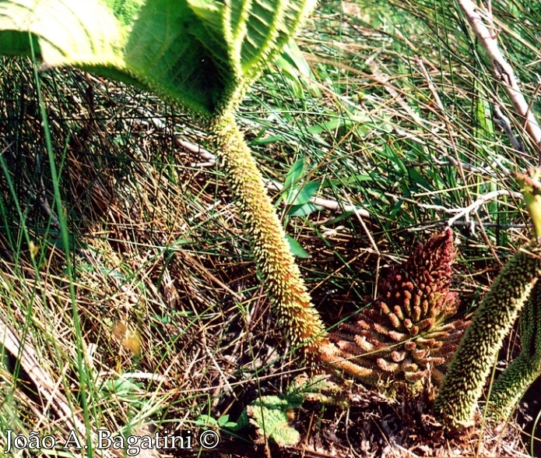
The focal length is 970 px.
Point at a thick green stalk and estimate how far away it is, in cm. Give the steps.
Location: (268, 239)
Edges: (219, 118), (313, 356)
Size in the image = √((313 - 219)² + (356 - 118)²) = 256 px
True size ≈ 39.0 cm
Distance from the camera = focal length · true size / size in the image = 970 · 39.0 / 256 = 147.8 cm
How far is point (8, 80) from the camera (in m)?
1.867
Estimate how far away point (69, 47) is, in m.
1.314
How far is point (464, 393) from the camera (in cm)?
142.5
